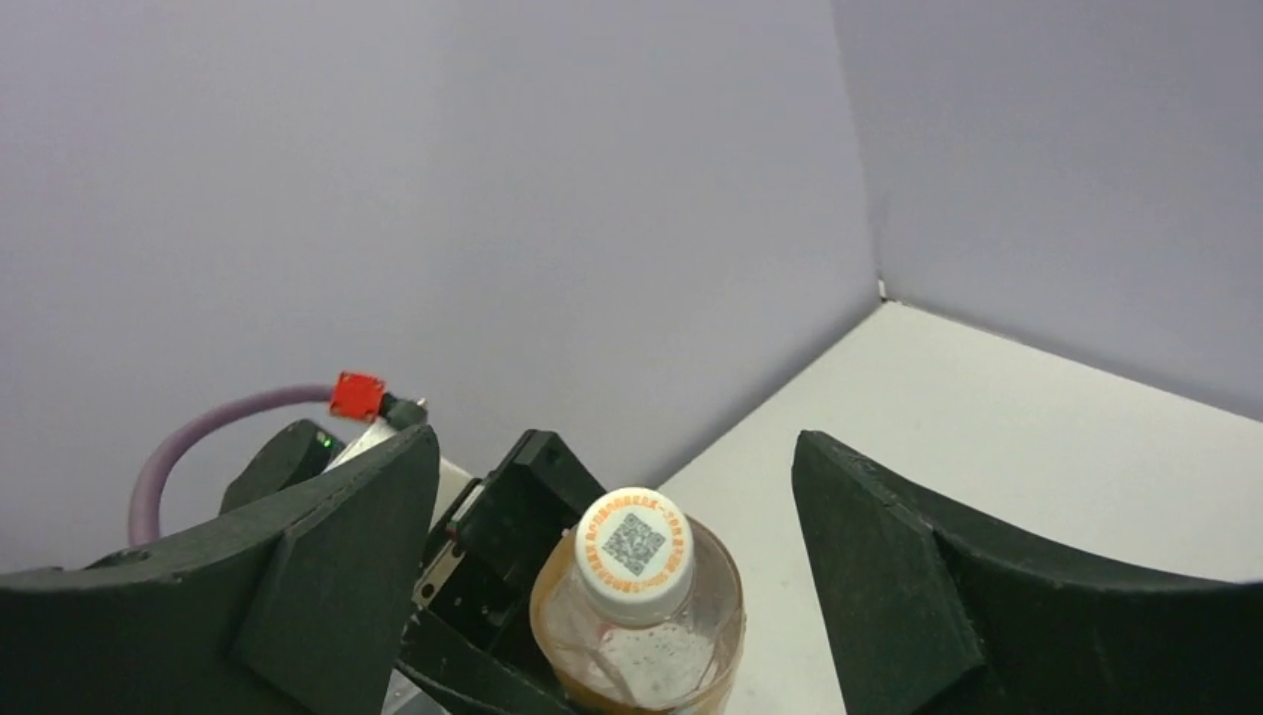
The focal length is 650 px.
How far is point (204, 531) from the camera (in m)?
0.083
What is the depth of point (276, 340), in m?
0.561
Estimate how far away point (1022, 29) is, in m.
0.612
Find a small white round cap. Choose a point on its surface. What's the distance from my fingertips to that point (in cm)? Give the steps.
Where the fingertips would meet: at (613, 436), depth ≈ 14.9 cm
Small white round cap: at (633, 535), depth ≈ 16.3 cm
Forward = object depth − fingertip depth = 16.3 − 14.9 = 1.4 cm
Right of the fingertips ≈ 0.5 cm
Down from the fingertips ≈ 2.7 cm
Total distance = √(forward² + right² + down²) = √(1.4² + 0.5² + 2.7²) = 3.1 cm
